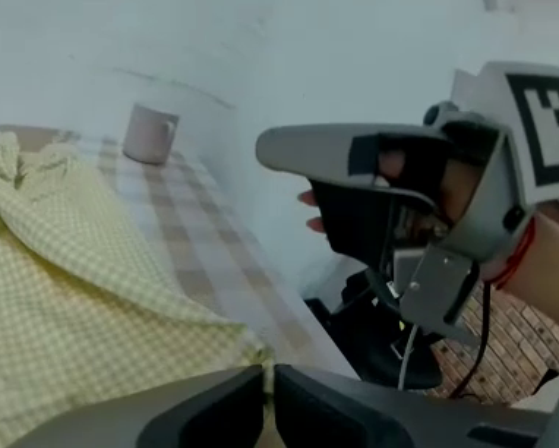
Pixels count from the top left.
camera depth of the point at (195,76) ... 41 cm
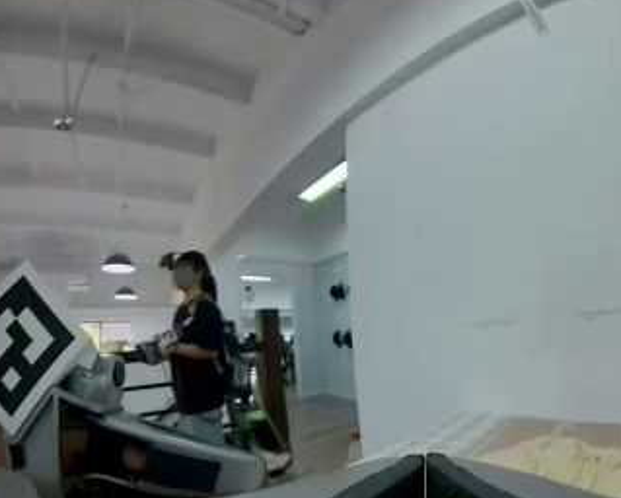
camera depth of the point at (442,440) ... 55 cm
